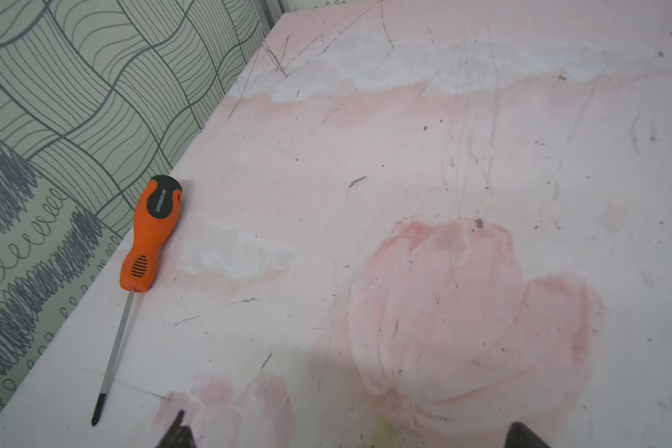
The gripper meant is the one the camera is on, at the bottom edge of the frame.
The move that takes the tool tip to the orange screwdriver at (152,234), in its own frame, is 0.135 meters to the left, 0.007 meters up and 0.140 meters forward.
